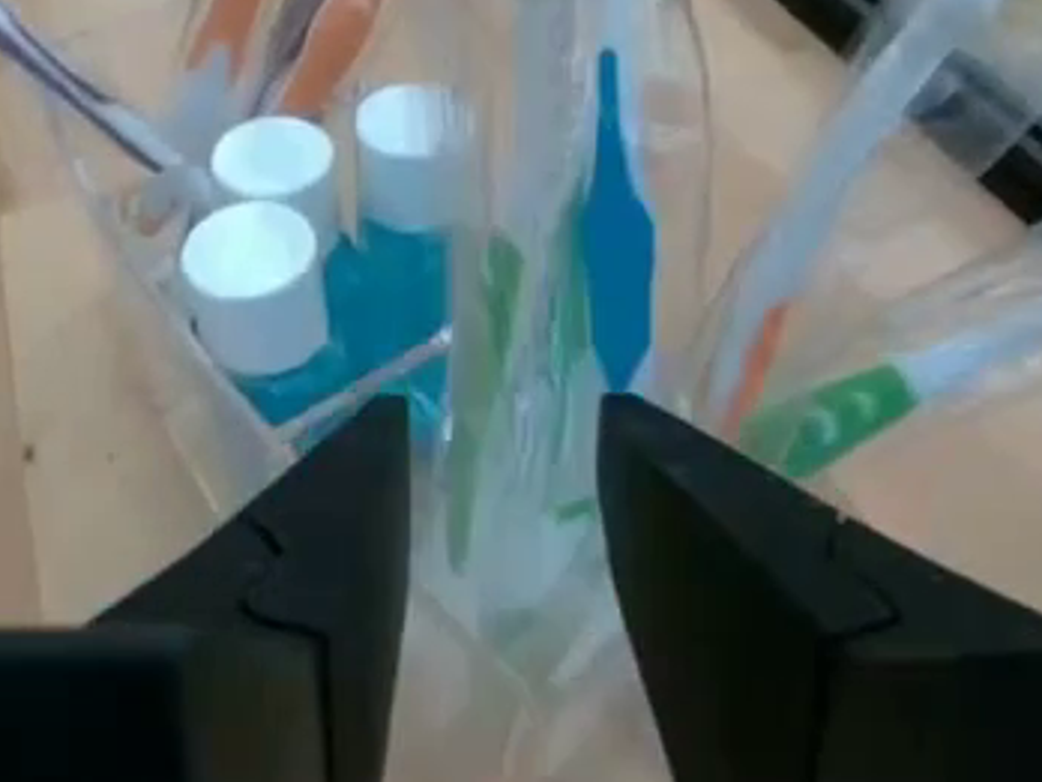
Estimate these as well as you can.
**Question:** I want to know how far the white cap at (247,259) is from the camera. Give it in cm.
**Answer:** 15.7

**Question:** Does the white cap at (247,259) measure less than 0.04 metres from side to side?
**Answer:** Yes

